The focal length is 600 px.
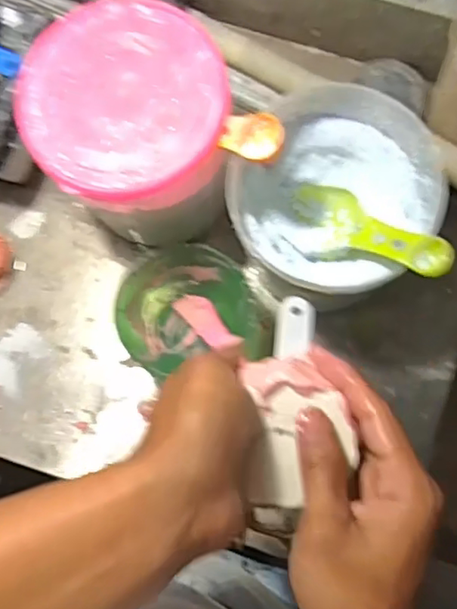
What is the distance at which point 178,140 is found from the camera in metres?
0.438

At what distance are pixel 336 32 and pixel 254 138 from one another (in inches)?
8.66

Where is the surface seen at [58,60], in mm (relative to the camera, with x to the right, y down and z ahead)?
(-128, -184, 455)

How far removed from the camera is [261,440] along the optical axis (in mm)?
336

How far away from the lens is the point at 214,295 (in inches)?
22.12

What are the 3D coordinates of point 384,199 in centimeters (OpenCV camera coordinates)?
(12.8, -8.6, 48.8)

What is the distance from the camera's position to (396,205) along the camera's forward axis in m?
0.478

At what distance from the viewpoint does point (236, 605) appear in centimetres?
40.2

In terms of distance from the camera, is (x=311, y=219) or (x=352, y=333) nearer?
(x=311, y=219)

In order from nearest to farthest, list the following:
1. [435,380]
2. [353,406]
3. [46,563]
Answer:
[46,563]
[353,406]
[435,380]

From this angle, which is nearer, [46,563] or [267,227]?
[46,563]

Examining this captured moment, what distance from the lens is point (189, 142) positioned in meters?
0.439

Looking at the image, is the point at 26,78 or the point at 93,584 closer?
the point at 93,584

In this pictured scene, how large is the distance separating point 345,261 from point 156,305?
0.188 meters

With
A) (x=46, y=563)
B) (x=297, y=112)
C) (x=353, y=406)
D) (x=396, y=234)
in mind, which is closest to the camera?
(x=46, y=563)

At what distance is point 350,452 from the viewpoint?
327 mm

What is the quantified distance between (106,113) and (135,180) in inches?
2.30

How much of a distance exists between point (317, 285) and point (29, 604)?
294mm

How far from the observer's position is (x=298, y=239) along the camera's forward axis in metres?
0.527

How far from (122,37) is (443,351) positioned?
15.16 inches

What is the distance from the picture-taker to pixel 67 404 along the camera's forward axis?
58.7cm

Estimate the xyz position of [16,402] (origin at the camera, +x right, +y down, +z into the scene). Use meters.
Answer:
(-0.204, 0.095, 0.582)

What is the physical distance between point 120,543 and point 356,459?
13.6 cm
